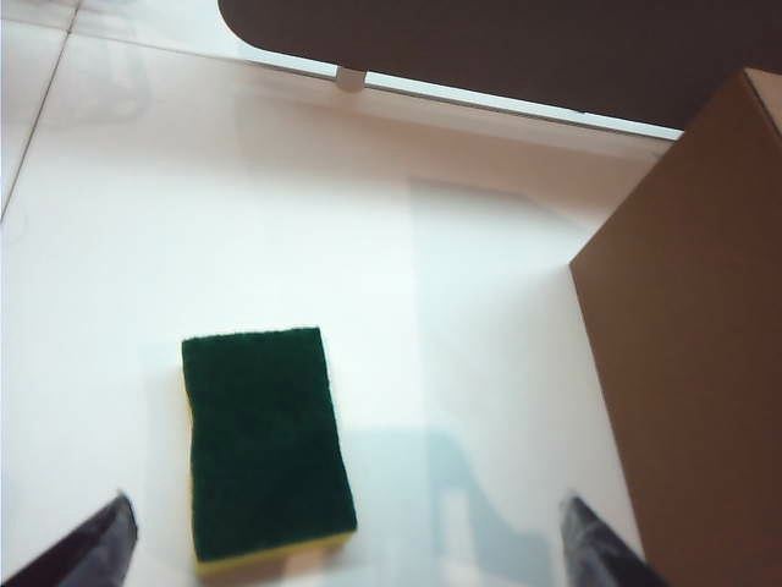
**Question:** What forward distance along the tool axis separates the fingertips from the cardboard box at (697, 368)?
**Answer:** Roughly 163 millimeters

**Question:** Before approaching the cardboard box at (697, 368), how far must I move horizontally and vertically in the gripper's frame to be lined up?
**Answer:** Right: 156 millimeters, down: 88 millimeters

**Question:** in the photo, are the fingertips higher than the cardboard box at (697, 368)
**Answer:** No

